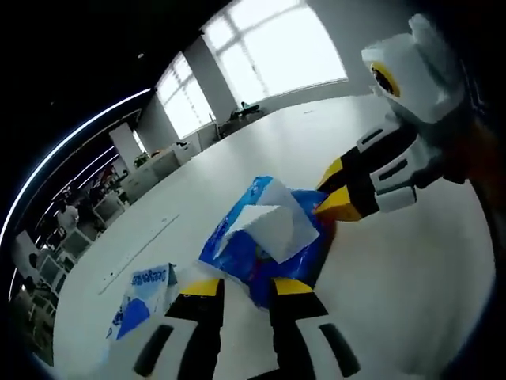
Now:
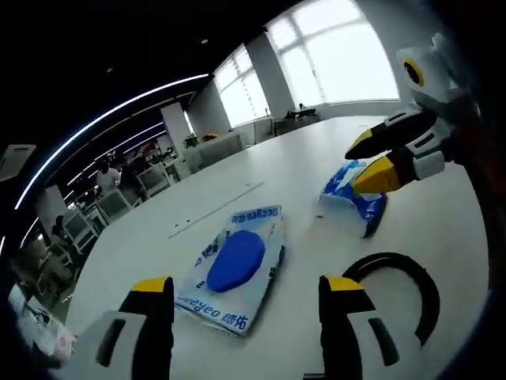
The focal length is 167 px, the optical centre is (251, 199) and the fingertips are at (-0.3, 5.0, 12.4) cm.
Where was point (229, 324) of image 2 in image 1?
out of view
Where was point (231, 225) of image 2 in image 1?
[131, 288]
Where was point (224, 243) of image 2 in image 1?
[125, 312]
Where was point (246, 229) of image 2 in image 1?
[139, 298]
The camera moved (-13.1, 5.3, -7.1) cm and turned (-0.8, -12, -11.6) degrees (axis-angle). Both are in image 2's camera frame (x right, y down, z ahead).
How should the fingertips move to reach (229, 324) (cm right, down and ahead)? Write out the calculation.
Same point in image 1: out of view, so can't triangulate
Depth ≈ 13.7 cm
Right of the camera ≈ -2.2 cm
Down from the camera ≈ 12.9 cm
Offset = (right, down, depth) - fingertips = (-2.2, 12.9, 13.7) - (-0.3, 5.0, 12.4) = (-1.9, 7.9, 1.3) cm
Is that point where the fingertips would close? no
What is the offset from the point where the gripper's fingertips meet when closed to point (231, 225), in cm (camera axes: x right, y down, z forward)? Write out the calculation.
Same point in image 1: (131, 288)
Lens distortion: too large to triangulate
Depth ≈ 29.2 cm
Right of the camera = (x - centre x) * depth / focal length = (231 - 251) * 29.2 / 167 = -3.5 cm
Down from the camera = (y - centre y) * depth / focal length = (225 - 199) * 29.2 / 167 = 4.5 cm
Offset = (right, down, depth) - fingertips = (-3.5, 4.5, 29.2) - (-0.3, 5.0, 12.4) = (-3.2, -0.5, 16.8) cm
Is that point where the fingertips would close? no
